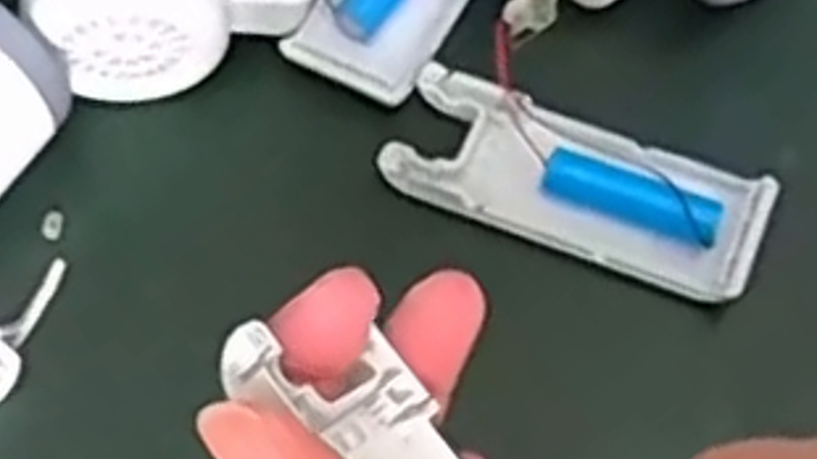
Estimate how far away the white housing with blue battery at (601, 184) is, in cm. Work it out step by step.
Endpoints: (384, 147), (752, 272)
Physical size ≈ 10.9 cm
Size in the image = √((752 - 384)² + (272 - 147)²) = 389 px
Focal length ≈ 1520 px
Depth = focal length × physical size / size in the image = 1520 × 10.9 / 389 = 42.6 cm
